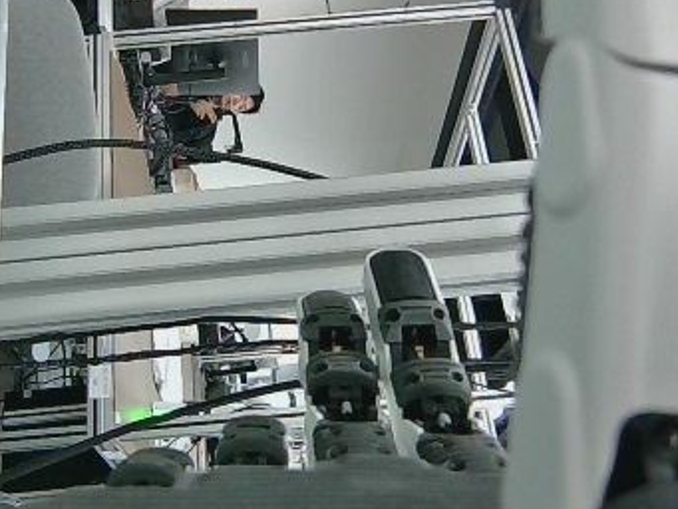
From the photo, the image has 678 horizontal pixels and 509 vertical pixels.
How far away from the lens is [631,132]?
0.22 meters

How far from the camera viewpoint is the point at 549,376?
0.742ft

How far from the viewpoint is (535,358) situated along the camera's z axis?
0.23 metres

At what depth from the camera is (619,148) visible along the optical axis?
0.22 metres

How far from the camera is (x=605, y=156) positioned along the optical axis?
8.87 inches

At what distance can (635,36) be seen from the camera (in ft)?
0.75

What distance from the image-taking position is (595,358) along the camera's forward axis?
0.719 ft
